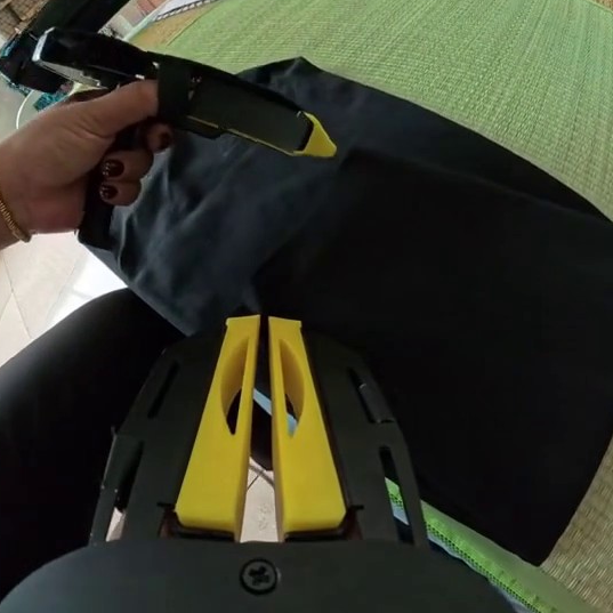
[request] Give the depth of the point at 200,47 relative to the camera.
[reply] 682 mm
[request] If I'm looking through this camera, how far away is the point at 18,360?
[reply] 337 mm
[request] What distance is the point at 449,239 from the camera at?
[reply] 312 mm
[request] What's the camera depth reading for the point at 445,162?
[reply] 342 mm
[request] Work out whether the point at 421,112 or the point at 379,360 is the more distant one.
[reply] the point at 421,112
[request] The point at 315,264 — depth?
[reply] 351 mm
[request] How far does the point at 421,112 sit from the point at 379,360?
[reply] 327 mm
